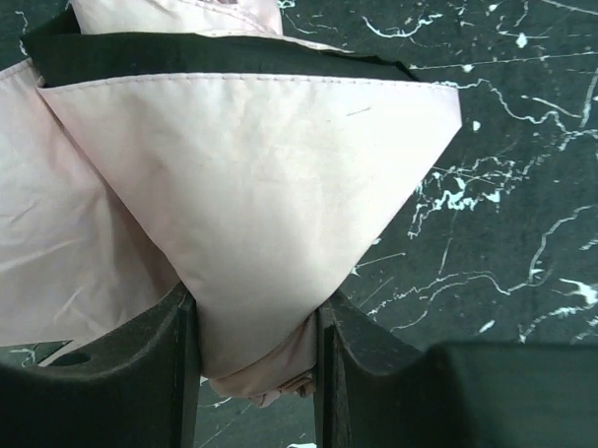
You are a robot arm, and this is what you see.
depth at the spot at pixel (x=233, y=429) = 17.5 cm
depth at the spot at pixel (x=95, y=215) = 12.5 cm
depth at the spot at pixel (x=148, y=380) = 7.1 cm
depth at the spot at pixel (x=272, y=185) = 9.7 cm
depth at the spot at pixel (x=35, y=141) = 11.5 cm
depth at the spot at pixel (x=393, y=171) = 10.5 cm
